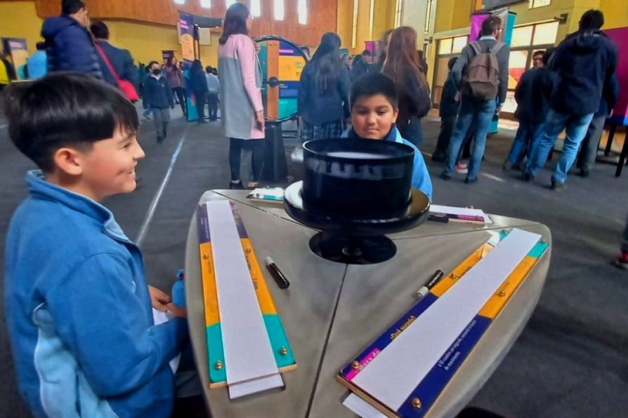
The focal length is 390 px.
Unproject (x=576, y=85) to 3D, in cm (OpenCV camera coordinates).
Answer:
(220, -104, 323)

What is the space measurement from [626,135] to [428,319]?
4415mm

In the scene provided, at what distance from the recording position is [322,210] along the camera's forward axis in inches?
30.0

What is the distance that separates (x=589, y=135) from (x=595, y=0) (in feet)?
16.2

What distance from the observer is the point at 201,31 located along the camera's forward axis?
14297 millimetres

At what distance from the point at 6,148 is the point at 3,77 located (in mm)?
5723

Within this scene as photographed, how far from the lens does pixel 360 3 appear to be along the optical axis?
15578mm

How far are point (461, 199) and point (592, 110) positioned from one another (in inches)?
51.9

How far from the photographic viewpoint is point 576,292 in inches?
76.7

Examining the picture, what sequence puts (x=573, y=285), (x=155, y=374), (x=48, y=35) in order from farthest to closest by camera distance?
1. (x=48, y=35)
2. (x=573, y=285)
3. (x=155, y=374)

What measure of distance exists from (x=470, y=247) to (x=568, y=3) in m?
8.40

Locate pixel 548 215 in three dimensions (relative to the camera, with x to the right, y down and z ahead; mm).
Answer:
(1804, 51, 2965)

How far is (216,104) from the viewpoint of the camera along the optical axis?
9000mm

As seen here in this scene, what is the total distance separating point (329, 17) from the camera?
16.5 meters

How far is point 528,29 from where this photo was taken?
834cm

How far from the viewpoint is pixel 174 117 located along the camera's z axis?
31.1ft

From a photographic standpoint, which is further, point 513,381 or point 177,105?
point 177,105

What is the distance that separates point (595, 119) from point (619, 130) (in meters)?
3.55

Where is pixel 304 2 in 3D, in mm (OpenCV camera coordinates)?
(-398, -8689, 16219)

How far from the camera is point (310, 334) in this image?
657mm

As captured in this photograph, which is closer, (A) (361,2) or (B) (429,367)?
(B) (429,367)

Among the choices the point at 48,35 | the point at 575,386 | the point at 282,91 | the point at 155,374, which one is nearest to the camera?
the point at 155,374

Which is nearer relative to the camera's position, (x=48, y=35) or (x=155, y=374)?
(x=155, y=374)
